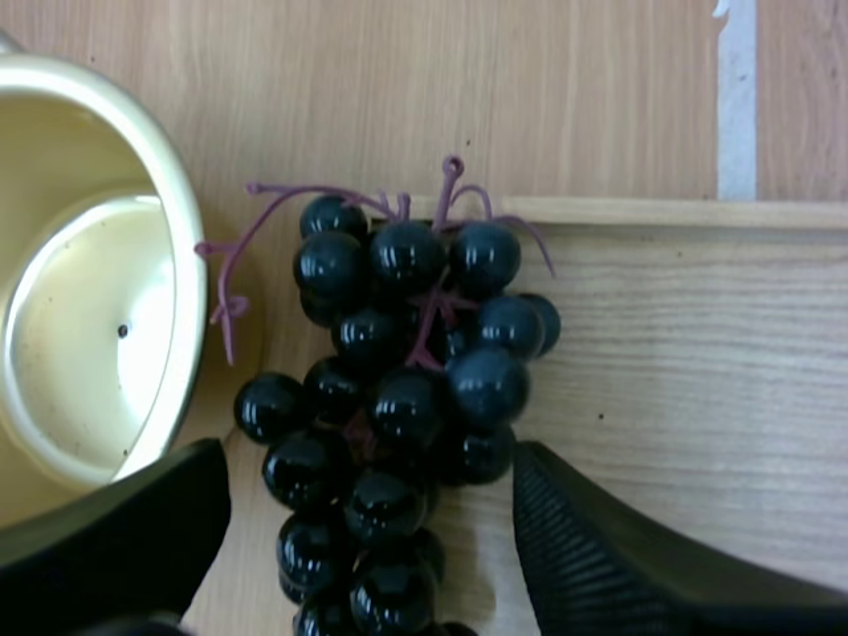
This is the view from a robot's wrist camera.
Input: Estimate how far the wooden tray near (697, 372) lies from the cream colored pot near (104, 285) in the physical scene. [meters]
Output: 0.237 metres
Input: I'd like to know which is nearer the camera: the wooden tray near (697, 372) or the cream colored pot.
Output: The wooden tray
